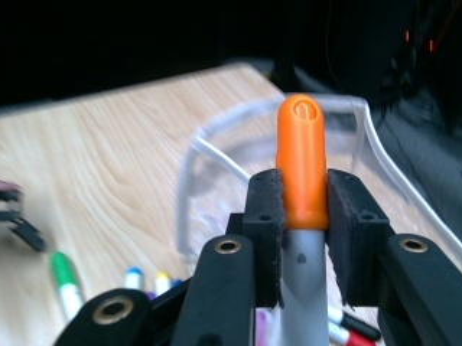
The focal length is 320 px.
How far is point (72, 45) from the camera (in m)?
1.051
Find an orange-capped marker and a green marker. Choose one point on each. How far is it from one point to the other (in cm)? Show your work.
Orange-capped marker: pixel (301, 154), depth ≈ 11.3 cm
Green marker: pixel (70, 293), depth ≈ 31.6 cm
Difference in the image plane ≈ 25.3 cm
Depth difference = 31.6 − 11.3 = 20.3 cm
Straight-line distance = √(difference in the image plane² + depth difference²) = √(25.3² + 20.3²) = 32.4 cm
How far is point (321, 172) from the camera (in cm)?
11.3
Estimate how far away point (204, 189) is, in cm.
25.3
